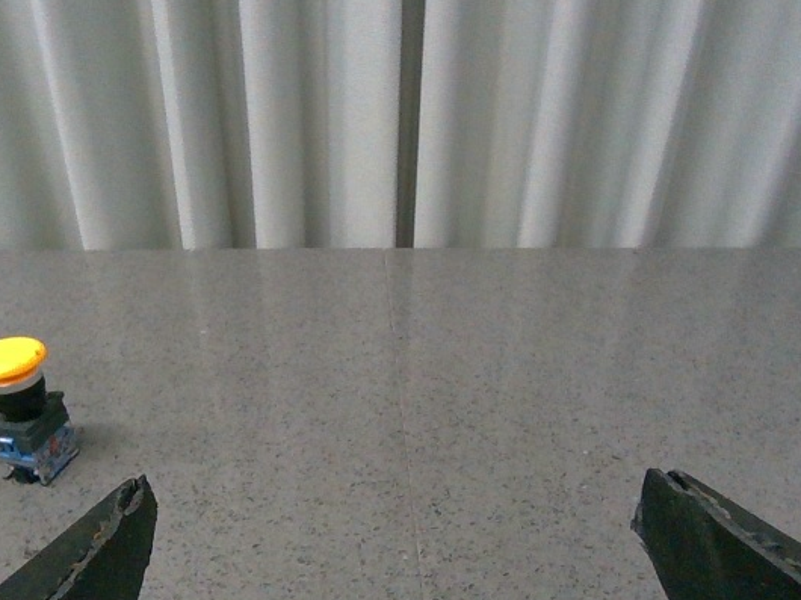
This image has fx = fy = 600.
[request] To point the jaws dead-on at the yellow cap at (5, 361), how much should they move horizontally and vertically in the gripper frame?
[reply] Go 175 millimeters left and 86 millimeters down.
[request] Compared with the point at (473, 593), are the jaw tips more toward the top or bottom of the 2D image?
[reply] The jaw tips are nearer the top of the 2D image than the point at (473, 593).
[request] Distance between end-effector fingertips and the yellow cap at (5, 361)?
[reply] My estimate: 272 millimeters.
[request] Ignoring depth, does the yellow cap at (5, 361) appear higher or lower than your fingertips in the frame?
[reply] The yellow cap at (5, 361) is higher in the frame.
